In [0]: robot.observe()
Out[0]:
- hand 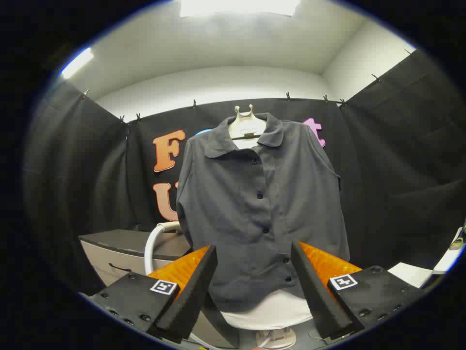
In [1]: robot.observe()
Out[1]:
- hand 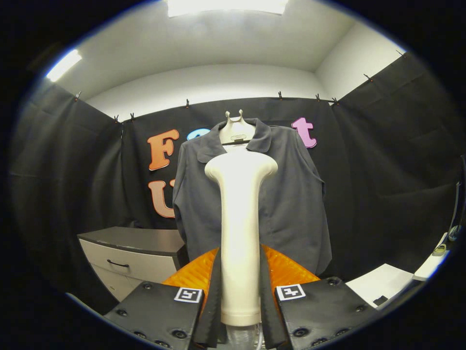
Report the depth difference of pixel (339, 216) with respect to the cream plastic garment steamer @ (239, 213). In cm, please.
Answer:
78.4 cm
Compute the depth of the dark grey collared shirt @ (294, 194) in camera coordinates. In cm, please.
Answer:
41.3 cm
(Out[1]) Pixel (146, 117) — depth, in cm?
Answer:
116.4 cm
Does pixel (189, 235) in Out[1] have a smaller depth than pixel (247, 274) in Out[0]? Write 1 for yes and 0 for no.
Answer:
0
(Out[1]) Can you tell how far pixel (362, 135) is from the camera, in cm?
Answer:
81.4 cm
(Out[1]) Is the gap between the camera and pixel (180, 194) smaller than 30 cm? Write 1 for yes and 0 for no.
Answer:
0
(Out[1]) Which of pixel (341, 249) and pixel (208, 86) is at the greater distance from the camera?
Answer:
pixel (208, 86)
